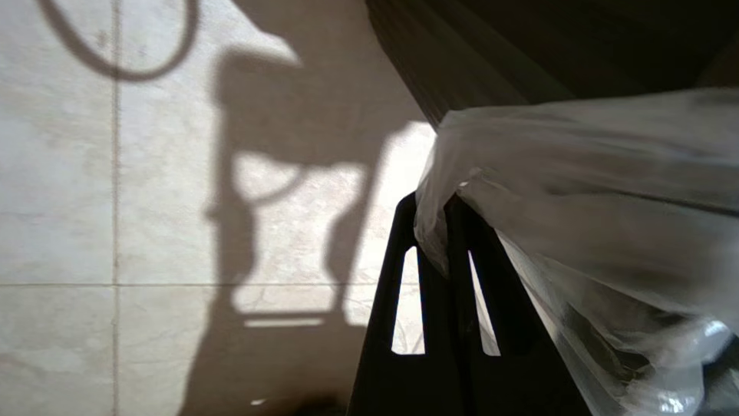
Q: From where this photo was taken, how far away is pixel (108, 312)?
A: That's 0.419 meters.
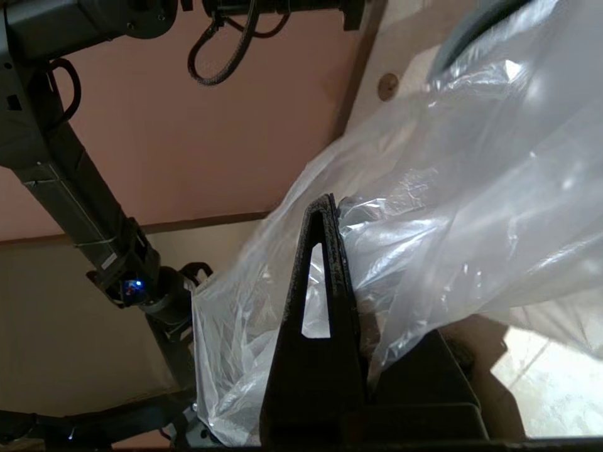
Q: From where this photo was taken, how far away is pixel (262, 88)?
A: That's 0.808 meters.
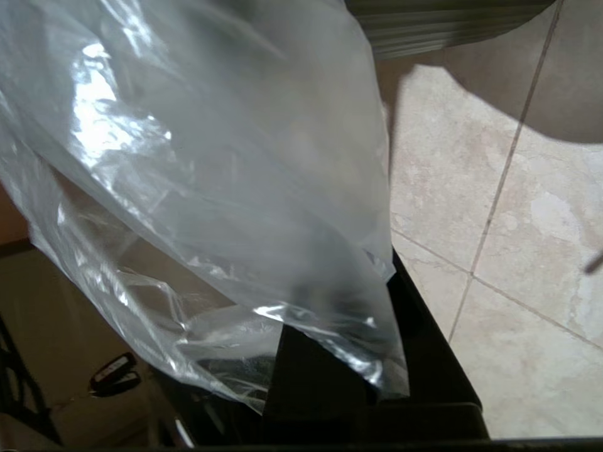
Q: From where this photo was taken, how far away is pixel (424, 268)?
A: That's 0.430 meters.
